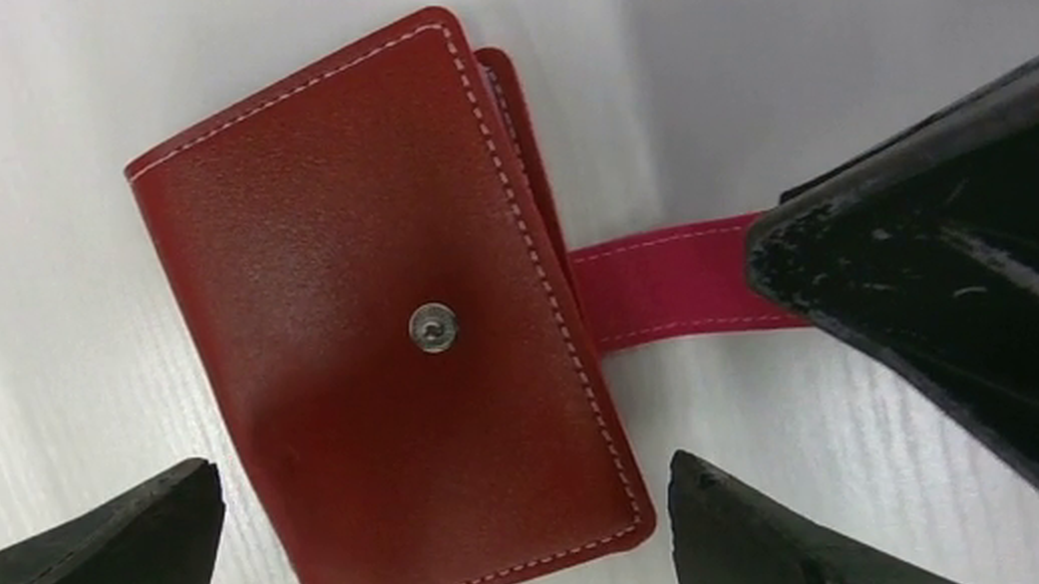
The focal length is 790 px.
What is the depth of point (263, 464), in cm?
15.8
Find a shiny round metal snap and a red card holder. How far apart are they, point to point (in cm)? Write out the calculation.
Shiny round metal snap: pixel (432, 326), depth ≈ 14.3 cm
Red card holder: pixel (356, 229), depth ≈ 14.2 cm
Offset in the image plane ≈ 2.2 cm
Depth offset = 14.3 − 14.2 = 0.1 cm
Straight-line distance = √(offset in the image plane² + depth offset²) = √(2.2² + 0.1²) = 2.2 cm
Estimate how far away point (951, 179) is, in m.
0.09
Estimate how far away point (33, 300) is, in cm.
18.0
